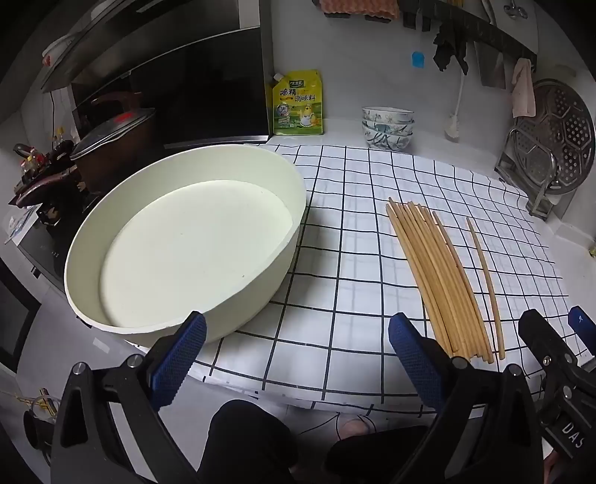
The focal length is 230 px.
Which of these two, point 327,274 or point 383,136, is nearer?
point 327,274

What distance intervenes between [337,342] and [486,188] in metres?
0.457

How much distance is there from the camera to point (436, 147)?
0.489 metres

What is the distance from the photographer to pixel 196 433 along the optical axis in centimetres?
62.7

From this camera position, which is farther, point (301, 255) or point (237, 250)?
point (301, 255)

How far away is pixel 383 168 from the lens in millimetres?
391

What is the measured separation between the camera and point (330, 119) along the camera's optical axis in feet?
1.699

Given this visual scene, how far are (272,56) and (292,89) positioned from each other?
0.110 meters

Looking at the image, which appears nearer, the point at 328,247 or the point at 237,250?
the point at 237,250

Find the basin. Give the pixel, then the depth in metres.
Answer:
(186,242), 0.244 metres

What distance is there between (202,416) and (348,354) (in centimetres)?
88.8

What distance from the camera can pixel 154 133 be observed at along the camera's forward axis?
0.316 m

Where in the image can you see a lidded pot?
[112, 142]

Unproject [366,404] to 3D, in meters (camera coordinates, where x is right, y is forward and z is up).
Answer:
(0.053, 0.142, -0.120)

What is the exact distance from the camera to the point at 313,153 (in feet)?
1.385

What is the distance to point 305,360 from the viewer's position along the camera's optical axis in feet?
0.569

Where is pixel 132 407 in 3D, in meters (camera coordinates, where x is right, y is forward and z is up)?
(-0.049, 0.042, -0.047)

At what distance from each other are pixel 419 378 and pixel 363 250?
0.199m

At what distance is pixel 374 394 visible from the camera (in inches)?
5.81
